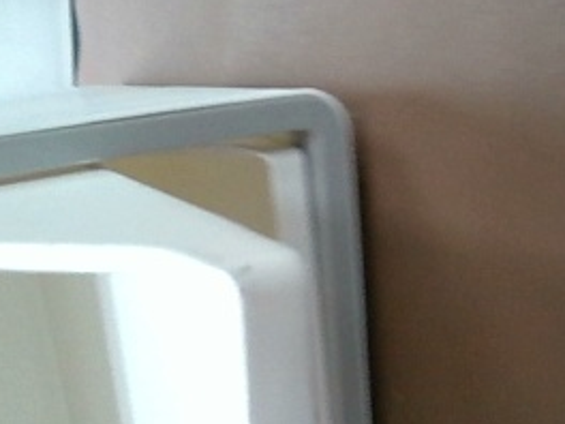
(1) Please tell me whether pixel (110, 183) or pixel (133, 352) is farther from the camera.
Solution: Pixel (133, 352)
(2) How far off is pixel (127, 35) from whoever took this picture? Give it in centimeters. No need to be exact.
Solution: Around 56cm
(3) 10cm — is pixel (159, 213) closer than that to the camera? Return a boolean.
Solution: False
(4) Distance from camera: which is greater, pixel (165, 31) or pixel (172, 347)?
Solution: Pixel (165, 31)
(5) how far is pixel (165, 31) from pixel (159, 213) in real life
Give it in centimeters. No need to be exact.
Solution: Around 32cm
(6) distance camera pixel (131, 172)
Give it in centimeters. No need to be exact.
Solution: Around 26cm
